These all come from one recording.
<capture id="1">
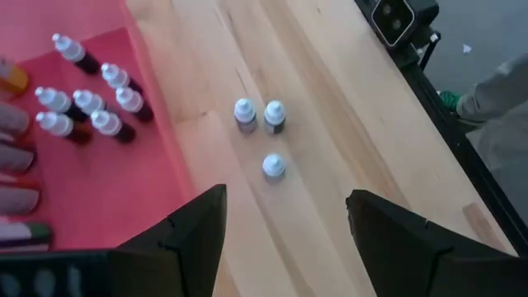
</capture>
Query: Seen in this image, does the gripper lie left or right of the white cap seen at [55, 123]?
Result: right
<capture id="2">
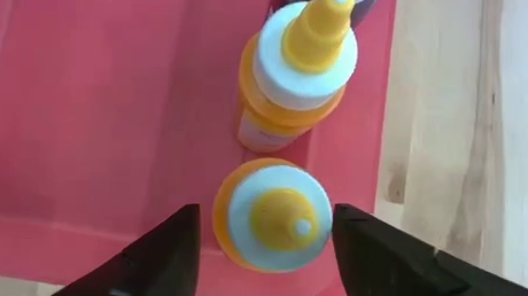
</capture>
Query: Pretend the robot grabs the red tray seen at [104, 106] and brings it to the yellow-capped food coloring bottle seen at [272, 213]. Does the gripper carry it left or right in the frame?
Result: right
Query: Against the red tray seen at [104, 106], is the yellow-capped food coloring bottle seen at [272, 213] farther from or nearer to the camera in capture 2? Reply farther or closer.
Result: closer
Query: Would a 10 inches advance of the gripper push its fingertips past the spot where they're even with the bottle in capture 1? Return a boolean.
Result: true
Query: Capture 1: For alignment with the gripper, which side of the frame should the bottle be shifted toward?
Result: right
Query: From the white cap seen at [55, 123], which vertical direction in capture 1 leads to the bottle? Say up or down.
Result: up
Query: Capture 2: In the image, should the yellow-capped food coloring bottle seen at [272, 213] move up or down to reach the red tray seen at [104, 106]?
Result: up
